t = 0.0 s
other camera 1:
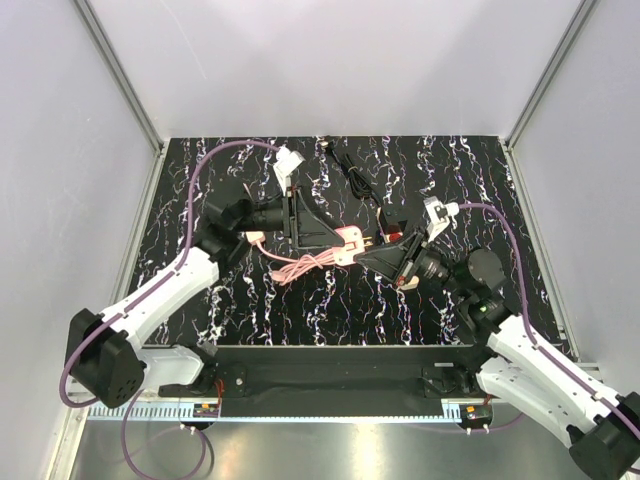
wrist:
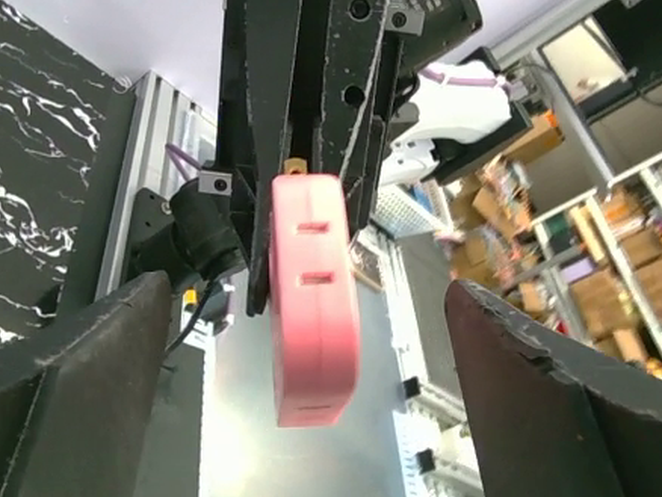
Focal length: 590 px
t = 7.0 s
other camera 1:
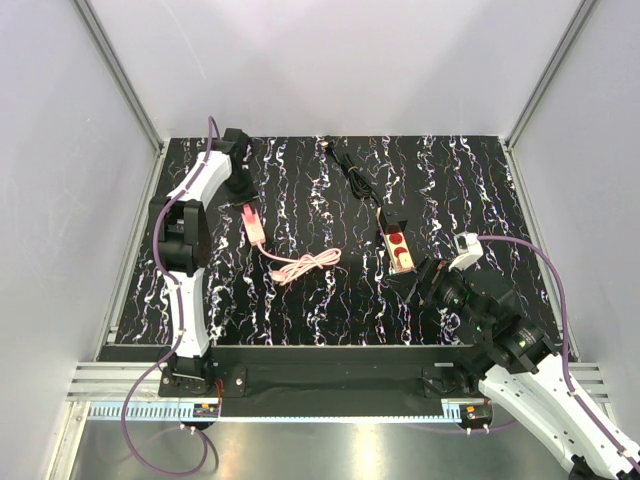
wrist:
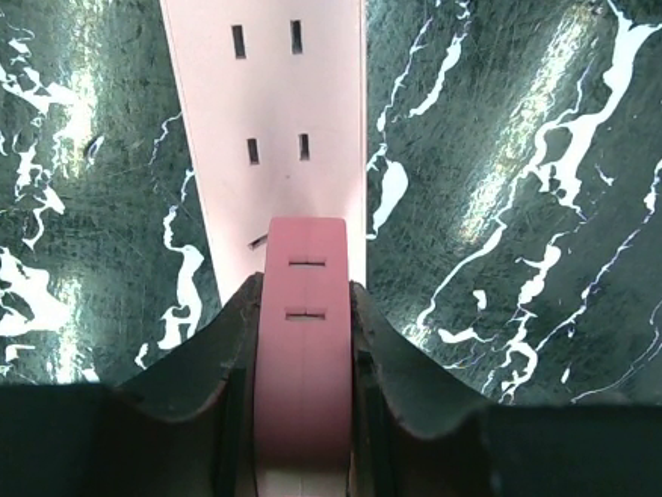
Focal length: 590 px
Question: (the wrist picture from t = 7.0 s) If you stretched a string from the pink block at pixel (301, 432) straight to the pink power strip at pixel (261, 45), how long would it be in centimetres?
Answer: 8.4 cm

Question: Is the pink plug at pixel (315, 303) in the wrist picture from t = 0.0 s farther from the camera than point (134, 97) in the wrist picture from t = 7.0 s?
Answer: No

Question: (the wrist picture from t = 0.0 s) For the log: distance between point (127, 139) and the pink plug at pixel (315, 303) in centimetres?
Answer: 61.9 cm

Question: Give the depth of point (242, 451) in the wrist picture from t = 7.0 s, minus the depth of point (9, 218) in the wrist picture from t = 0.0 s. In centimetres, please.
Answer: -41.6 cm

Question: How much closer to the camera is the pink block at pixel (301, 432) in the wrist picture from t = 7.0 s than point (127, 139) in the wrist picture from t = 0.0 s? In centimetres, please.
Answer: 58.3 cm

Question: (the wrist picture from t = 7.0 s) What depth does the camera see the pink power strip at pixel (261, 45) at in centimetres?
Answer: 13.2 cm

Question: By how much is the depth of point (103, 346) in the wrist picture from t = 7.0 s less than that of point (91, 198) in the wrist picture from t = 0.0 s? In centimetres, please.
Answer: 36.6 cm

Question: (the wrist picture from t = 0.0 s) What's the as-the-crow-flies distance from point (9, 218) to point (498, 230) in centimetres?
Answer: 377.1 cm

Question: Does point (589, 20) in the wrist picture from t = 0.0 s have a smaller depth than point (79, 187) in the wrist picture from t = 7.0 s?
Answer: No

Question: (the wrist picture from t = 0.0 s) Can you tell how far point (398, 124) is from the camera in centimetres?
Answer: 39.8 cm

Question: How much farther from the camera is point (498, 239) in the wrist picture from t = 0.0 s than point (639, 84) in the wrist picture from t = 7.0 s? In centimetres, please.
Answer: 376.4 cm

